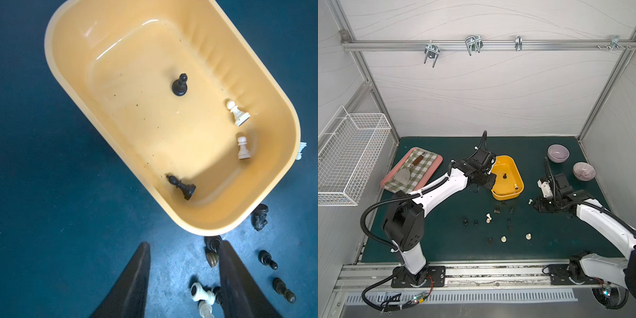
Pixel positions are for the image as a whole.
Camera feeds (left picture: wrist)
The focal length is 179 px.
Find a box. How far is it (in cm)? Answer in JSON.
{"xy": [141, 115], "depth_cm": 21.4}
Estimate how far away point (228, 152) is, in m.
0.233
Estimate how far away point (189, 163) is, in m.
0.222
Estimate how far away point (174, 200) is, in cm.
21.2
